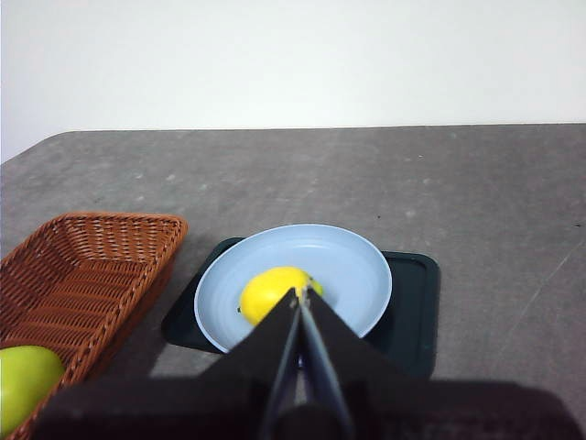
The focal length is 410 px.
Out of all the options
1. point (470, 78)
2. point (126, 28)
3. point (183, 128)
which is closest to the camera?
point (470, 78)

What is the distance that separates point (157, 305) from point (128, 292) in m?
0.077

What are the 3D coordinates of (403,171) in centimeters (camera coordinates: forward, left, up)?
(61.8, -15.4, 7.0)

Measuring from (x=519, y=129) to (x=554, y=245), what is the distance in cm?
29.4

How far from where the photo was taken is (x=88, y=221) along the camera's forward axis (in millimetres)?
502

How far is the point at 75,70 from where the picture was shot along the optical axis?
0.860m

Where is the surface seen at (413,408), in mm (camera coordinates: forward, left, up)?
(53, -15, -24)

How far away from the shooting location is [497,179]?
1.865 feet

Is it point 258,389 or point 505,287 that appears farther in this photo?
point 505,287

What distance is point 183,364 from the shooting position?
390 mm

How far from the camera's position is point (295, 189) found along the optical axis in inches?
24.42

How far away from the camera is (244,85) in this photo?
783 millimetres

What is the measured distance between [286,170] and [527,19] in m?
0.420

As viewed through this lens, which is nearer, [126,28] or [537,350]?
[537,350]

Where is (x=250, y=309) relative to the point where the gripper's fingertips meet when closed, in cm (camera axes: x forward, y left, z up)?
(25.0, 4.6, -5.2)

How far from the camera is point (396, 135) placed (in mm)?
724

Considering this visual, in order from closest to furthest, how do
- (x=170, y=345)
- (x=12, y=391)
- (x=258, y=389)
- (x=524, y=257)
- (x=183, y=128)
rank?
(x=258, y=389)
(x=12, y=391)
(x=170, y=345)
(x=524, y=257)
(x=183, y=128)

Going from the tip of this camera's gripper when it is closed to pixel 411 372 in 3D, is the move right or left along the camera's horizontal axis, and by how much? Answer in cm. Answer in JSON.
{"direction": "right", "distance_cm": 9.2}

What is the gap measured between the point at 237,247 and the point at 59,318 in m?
0.200

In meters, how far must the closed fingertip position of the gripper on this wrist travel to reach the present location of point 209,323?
0.294

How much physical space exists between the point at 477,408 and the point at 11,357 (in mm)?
376

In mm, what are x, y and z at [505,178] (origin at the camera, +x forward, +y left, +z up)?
(568, -281, 55)

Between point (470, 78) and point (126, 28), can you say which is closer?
point (470, 78)

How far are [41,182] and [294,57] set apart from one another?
512 mm

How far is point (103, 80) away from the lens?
85.7cm

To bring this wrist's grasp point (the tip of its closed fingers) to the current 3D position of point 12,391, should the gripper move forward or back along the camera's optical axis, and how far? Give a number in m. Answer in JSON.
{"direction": "forward", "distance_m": 0.179}

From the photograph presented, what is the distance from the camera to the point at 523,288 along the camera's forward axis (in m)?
0.409
